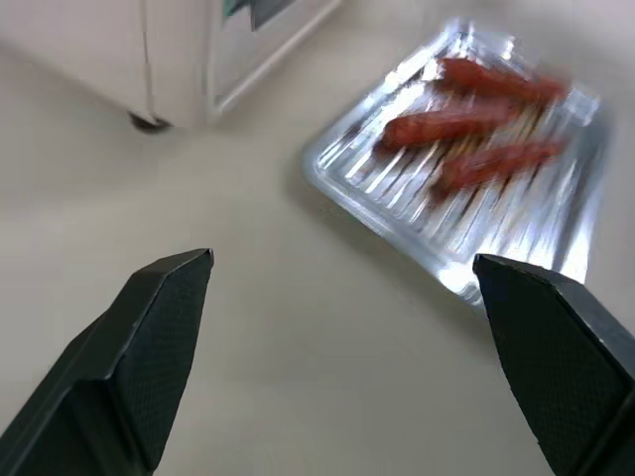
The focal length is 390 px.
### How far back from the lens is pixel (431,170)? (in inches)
about 8.4 inches

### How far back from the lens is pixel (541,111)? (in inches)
about 10.1 inches

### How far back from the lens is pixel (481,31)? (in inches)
about 11.5 inches

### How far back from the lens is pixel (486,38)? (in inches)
about 11.4 inches

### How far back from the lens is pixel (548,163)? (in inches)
about 9.2 inches

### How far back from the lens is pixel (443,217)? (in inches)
about 7.8 inches

